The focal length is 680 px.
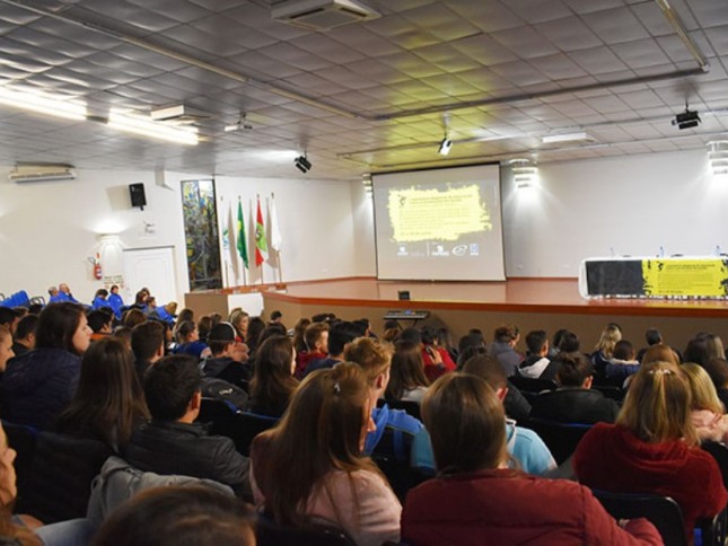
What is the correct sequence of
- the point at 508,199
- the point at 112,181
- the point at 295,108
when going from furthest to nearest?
the point at 508,199 → the point at 112,181 → the point at 295,108

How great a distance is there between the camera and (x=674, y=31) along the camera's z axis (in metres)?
6.29

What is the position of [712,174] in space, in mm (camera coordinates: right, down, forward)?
(7596, -2151, 14806)

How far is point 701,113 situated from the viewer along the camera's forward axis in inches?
420

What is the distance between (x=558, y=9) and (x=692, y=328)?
5.81 metres

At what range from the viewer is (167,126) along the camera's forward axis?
33.1 ft

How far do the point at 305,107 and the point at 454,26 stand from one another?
137 inches

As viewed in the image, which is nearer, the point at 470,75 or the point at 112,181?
the point at 470,75

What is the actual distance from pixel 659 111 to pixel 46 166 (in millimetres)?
10806

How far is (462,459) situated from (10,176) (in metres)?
12.8

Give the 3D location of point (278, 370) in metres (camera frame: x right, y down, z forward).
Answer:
(-0.44, 0.50, 3.50)

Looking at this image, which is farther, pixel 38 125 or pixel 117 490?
pixel 38 125

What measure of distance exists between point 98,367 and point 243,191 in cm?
1442

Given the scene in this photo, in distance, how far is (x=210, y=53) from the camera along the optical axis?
6.45 m

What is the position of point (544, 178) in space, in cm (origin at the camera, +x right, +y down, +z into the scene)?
(449, -234, 1689)

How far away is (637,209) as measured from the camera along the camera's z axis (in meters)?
15.8

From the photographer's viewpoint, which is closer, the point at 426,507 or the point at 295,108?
the point at 426,507

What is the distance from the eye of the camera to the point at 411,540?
5.64 feet

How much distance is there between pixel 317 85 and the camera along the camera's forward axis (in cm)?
792

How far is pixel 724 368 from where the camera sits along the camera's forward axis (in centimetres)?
382

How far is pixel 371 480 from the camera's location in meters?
1.90

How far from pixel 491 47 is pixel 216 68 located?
2.76 m

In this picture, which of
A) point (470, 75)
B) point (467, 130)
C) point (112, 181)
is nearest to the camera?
point (470, 75)
